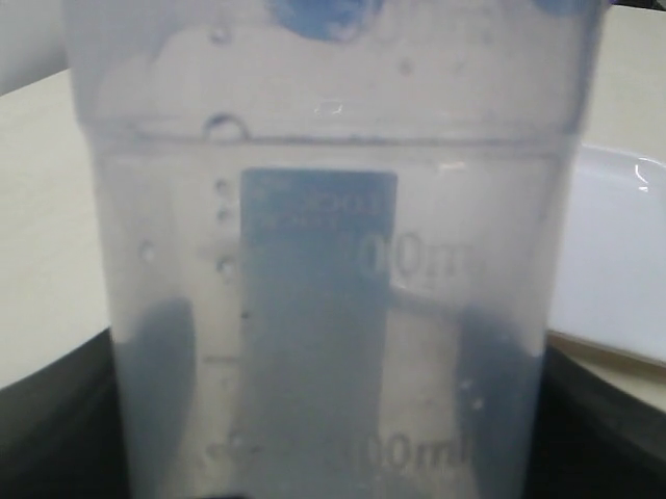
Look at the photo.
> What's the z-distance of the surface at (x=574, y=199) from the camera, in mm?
approximately 311 mm
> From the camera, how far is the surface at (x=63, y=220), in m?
approximately 0.276 m
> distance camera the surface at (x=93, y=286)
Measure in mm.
approximately 236 mm
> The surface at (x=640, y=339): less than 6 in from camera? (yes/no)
no
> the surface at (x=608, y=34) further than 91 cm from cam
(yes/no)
no
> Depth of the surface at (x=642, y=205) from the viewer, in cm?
approximately 30.8 cm
